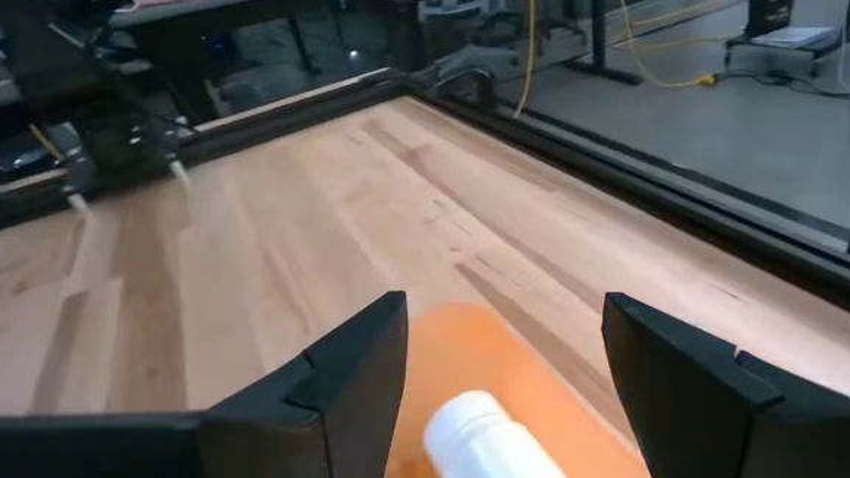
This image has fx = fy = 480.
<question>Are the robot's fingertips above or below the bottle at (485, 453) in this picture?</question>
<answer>above</answer>
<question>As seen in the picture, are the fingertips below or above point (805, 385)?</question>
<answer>above</answer>
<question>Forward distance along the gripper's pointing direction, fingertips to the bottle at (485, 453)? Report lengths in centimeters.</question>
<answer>3.3</answer>
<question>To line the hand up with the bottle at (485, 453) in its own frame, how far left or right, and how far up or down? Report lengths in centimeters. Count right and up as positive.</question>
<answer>(-0.4, -7.7)</answer>
